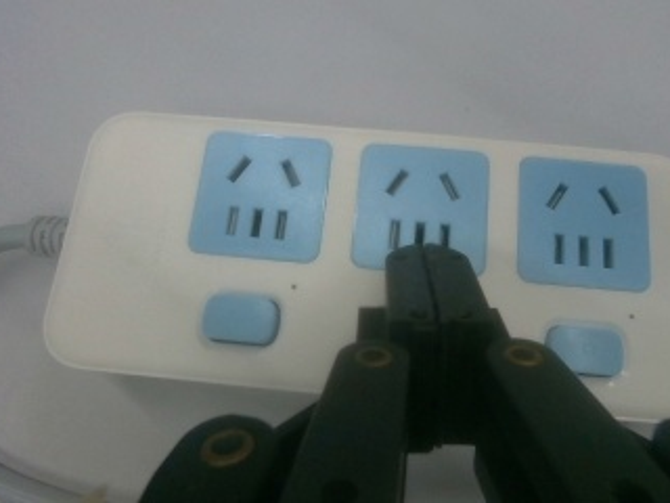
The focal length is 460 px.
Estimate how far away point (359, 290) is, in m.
0.110
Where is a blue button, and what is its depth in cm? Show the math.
Pixel: (239, 319)
Edge pixels: (204, 319), (279, 319)
Size in pixels = 279 − 204 = 75 px
True size ≈ 1.8 cm
Depth = focal length × true size ÷ size in pixels = 460 × 1.8 ÷ 75 = 11.0 cm
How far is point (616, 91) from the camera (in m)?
0.162
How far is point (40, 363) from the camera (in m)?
0.141
